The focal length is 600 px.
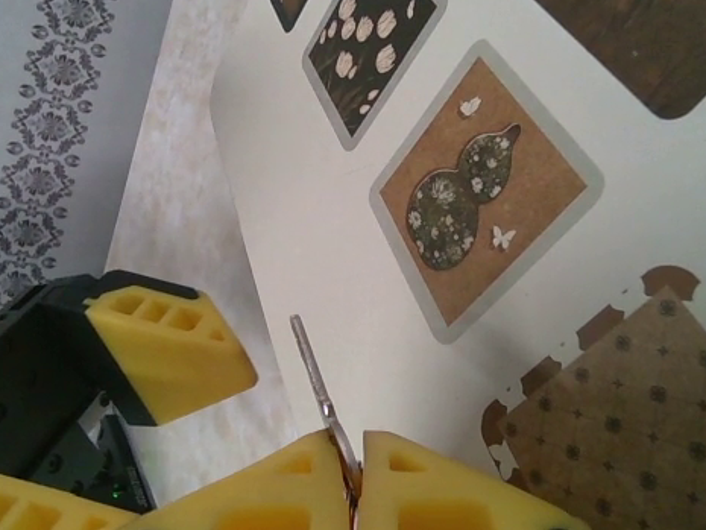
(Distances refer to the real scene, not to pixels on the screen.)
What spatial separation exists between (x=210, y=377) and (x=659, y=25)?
17.5cm

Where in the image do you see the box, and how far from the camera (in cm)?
(313, 175), 14.4 cm

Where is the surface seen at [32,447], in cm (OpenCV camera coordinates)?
(-11.2, 6.4, 20.8)

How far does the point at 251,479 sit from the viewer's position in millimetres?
77

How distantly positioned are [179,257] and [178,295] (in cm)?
23.5

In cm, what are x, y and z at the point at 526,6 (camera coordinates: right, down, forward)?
(2.7, -4.1, 9.3)

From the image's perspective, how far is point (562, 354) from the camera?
80mm

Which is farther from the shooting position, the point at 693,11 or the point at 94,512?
the point at 94,512

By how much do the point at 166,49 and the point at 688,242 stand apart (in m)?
0.563

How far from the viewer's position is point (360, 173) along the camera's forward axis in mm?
126

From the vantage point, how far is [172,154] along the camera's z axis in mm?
490

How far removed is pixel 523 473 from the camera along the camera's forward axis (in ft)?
0.274

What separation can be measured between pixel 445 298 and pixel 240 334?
0.856 feet

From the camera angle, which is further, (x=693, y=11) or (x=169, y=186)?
(x=169, y=186)

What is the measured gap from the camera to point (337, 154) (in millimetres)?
135

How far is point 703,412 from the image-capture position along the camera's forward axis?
65 millimetres

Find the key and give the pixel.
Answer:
(318, 388)

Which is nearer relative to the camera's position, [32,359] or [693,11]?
[693,11]

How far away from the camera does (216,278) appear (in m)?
0.384
